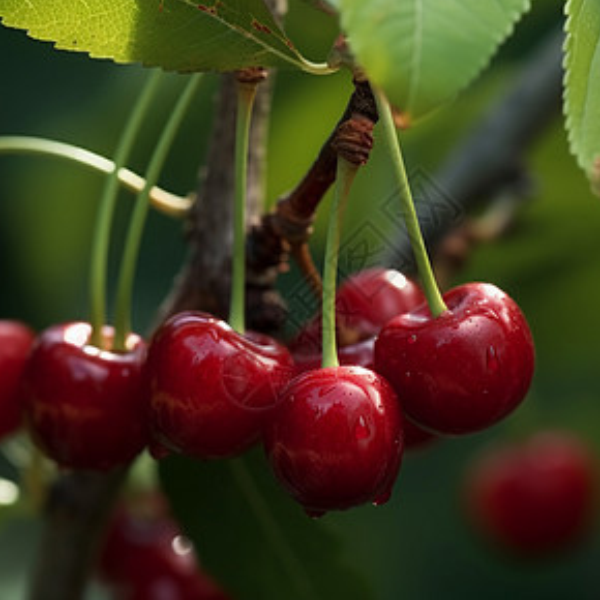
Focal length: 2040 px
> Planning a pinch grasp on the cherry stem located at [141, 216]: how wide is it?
0.1 inches
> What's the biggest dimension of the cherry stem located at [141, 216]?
1.7 inches
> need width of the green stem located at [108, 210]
0.1 inches
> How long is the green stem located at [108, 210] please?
1.7 inches
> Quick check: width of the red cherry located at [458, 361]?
0.8 inches
